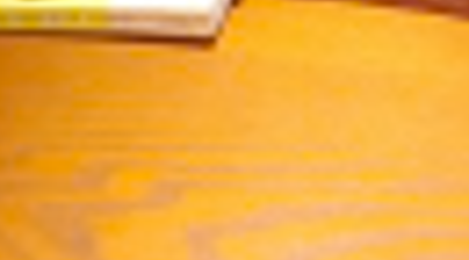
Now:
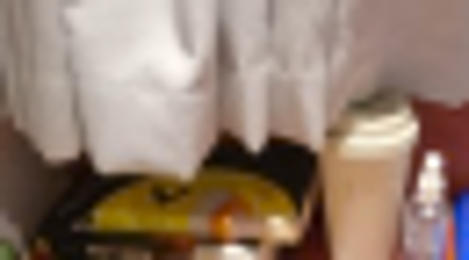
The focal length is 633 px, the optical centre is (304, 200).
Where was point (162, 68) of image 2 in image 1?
out of view
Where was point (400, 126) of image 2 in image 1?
out of view
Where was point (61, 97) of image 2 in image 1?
out of view
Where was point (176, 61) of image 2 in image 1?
out of view
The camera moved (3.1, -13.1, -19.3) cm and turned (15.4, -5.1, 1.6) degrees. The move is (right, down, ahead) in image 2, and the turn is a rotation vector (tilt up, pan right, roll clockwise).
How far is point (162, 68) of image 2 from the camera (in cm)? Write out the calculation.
In image 1: out of view, so can't triangulate
Depth by eye ≈ 42.1 cm
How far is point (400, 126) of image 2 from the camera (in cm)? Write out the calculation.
In image 1: out of view, so can't triangulate
Depth by eye ≈ 53.0 cm
